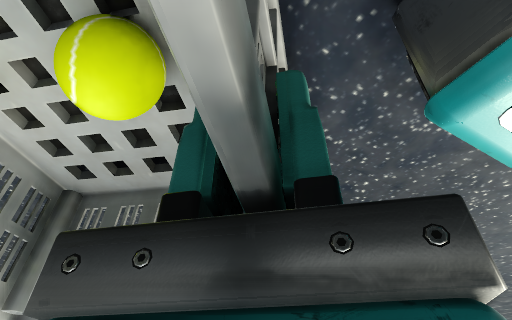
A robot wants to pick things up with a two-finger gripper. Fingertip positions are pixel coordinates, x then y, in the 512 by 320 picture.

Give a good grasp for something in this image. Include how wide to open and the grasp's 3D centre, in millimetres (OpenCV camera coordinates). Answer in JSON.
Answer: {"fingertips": [[49, 16], [166, 105]], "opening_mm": 81, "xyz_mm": [-90, -60, 195]}

